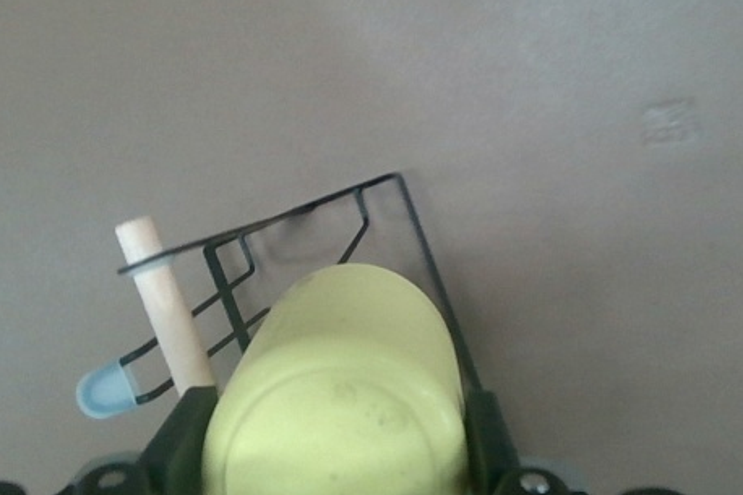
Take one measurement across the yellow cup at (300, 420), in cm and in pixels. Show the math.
Physical size: about 5.2 cm
Opposite edges: (211, 420), (463, 420)
Size in the image = 463 - 211 = 252 px
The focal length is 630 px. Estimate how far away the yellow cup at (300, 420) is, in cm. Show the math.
Distance = focal length * physical size / size in the image = 630 * 5.2 / 252 = 13.0 cm
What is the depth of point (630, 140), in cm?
34.2
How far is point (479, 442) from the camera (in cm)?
12.9
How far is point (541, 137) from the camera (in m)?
0.351
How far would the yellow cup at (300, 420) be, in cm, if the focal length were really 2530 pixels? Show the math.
Distance = focal length * physical size / size in the image = 2530 * 5.2 / 252 = 52.2 cm
